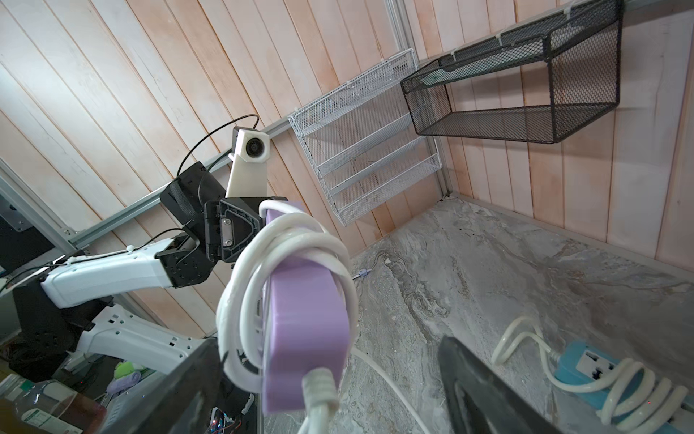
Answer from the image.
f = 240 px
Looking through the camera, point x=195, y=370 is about 78 millimetres away.
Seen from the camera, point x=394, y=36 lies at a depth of 696 millimetres.
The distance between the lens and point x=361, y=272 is 699 millimetres.
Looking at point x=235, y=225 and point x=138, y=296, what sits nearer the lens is point x=235, y=225.
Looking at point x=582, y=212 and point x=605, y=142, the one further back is point x=582, y=212.
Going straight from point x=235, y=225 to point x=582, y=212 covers 662 millimetres.
